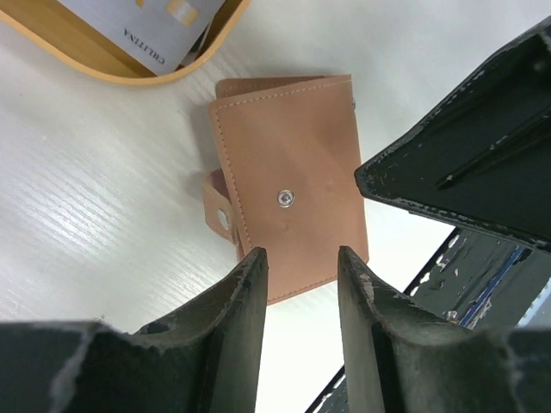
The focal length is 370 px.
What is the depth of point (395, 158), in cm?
14.0
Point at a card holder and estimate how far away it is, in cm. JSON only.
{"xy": [283, 202], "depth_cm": 18.3}
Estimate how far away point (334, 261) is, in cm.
20.3
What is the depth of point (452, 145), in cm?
12.7
